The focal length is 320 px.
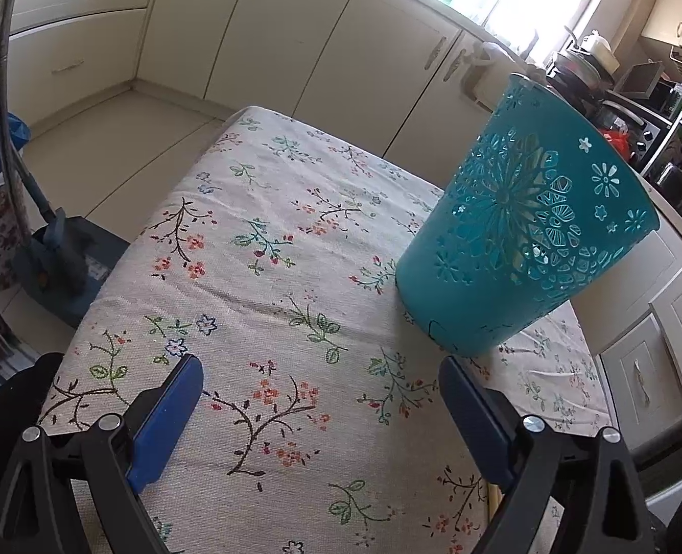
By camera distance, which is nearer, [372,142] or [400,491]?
[400,491]

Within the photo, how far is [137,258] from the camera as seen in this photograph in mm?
133

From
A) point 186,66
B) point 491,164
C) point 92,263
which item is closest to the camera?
point 491,164

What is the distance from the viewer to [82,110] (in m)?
0.750

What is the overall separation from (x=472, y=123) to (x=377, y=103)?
1.164ft

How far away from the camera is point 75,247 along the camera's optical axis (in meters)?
0.447

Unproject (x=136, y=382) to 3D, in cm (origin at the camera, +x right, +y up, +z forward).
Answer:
(-7.9, -4.2, 10.0)

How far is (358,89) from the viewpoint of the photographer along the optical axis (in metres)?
0.964

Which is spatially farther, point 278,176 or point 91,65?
point 91,65

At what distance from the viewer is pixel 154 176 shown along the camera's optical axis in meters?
0.764

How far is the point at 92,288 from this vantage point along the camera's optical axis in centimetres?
44.3

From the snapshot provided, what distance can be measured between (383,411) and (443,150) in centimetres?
112.9

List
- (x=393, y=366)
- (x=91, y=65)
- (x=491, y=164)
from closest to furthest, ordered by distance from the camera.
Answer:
(x=491, y=164)
(x=393, y=366)
(x=91, y=65)

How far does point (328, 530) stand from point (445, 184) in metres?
1.240

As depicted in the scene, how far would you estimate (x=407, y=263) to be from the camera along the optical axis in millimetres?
215

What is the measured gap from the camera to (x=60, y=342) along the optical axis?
1.320 feet

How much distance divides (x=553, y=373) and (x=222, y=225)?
324 mm

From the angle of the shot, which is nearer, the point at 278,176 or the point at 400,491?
the point at 400,491

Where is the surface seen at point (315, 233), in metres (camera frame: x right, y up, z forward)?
(-0.017, 0.029, 0.212)

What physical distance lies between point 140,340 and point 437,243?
0.554 feet

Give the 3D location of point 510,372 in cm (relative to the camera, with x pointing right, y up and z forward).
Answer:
(13.9, -7.8, 22.2)

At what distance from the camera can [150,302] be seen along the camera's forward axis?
0.124 m

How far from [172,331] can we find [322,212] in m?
0.143
